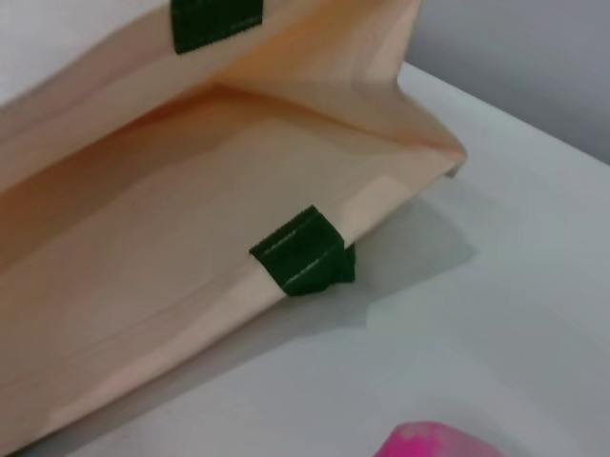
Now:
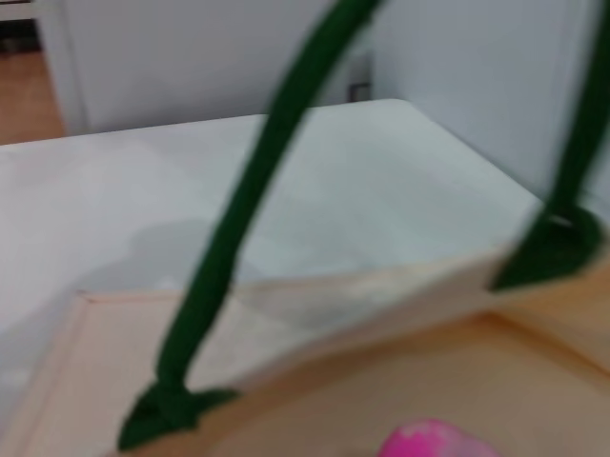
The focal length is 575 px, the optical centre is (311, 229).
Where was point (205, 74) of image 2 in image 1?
out of view
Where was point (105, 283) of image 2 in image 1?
out of view
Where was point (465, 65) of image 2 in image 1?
out of view
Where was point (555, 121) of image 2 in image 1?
out of view
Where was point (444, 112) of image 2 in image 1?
out of view
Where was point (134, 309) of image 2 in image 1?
out of view
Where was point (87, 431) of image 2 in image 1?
out of view
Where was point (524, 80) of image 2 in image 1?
out of view
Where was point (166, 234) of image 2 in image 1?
out of view
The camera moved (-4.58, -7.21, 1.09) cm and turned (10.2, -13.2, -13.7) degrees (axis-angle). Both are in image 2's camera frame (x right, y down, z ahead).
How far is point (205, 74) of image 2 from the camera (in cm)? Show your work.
Same point in image 1: out of view, so can't triangulate
Estimated depth ≈ 80.3 cm
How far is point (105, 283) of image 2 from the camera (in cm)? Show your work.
Same point in image 1: out of view, so can't triangulate
Estimated depth ≈ 46.1 cm
